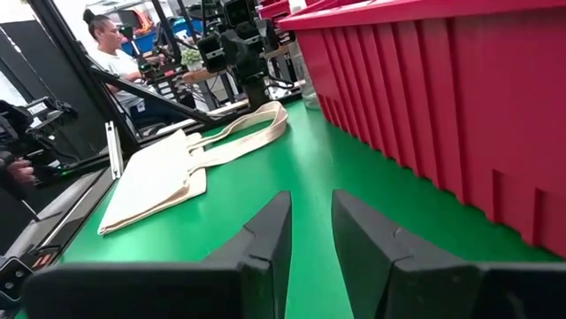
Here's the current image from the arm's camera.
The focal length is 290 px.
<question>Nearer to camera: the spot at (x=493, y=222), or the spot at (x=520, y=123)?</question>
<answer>spot at (x=520, y=123)</answer>
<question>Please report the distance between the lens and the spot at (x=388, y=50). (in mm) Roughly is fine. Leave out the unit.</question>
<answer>278</answer>
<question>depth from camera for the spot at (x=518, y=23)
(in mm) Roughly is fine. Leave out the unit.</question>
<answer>154</answer>
